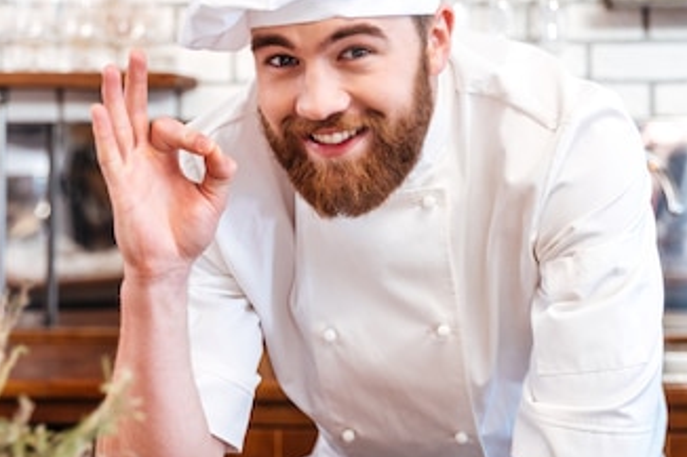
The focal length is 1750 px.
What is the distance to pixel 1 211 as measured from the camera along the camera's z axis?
4.52 m

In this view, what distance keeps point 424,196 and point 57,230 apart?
2075 mm

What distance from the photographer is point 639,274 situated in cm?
250

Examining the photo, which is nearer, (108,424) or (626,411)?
(108,424)

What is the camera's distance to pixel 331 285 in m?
2.69

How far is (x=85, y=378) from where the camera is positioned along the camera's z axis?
378cm

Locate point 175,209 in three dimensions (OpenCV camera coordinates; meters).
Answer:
(-0.22, -0.03, 2.32)

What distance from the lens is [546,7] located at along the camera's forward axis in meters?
4.36

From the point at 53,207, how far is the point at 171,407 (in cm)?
223

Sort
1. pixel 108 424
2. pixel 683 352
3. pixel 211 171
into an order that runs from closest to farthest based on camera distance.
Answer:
pixel 108 424
pixel 211 171
pixel 683 352

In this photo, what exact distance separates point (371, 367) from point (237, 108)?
0.46 meters

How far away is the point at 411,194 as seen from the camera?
263cm

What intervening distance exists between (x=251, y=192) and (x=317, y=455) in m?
0.47

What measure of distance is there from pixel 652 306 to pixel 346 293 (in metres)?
0.47

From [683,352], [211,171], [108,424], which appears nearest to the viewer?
[108,424]

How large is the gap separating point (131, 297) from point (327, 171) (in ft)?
1.08

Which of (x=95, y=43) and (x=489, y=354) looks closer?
(x=489, y=354)

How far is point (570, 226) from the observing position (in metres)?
2.52

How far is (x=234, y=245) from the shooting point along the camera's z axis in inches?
105

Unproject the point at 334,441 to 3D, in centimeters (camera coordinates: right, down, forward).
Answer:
(-2, 35, 283)

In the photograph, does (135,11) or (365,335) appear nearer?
(365,335)

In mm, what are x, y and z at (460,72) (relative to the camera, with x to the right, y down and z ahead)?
(180, -239, 2696)

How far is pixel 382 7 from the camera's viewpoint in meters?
2.42
